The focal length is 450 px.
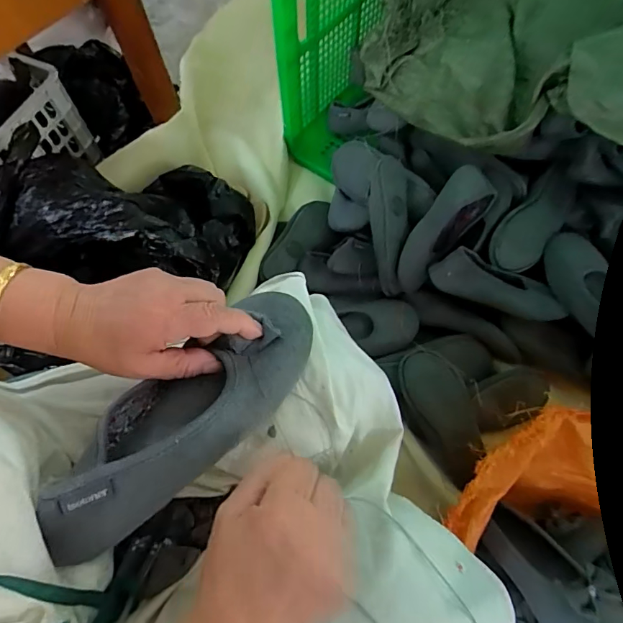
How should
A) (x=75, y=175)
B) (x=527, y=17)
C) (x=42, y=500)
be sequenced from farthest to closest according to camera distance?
(x=527, y=17), (x=75, y=175), (x=42, y=500)

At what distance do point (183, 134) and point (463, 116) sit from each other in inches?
20.37

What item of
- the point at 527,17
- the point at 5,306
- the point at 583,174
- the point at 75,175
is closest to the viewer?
the point at 5,306

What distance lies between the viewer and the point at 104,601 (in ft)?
0.996

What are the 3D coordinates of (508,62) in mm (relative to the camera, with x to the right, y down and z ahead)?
(347, -440, 800)

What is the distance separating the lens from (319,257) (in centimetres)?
85.3

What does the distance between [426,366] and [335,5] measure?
26.66 inches

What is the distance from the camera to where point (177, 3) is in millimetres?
1156

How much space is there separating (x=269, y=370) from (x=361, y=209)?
602 mm

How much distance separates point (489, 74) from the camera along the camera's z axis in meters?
0.828

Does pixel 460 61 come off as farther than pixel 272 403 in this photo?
Yes

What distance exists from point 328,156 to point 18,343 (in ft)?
2.806

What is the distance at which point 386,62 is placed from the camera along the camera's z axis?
88.5 centimetres

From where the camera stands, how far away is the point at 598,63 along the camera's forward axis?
0.694 m

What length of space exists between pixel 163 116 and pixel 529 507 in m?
0.874

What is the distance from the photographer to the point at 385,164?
0.803 metres

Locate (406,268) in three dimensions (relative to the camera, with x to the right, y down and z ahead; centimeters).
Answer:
(17.0, -7.6, 80.5)

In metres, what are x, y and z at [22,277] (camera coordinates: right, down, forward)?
(-0.205, -0.024, 0.321)

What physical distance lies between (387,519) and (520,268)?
605 mm

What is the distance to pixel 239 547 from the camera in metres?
0.254

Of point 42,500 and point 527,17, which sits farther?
point 527,17

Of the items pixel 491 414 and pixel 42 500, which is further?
pixel 491 414

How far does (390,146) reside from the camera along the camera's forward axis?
918 millimetres
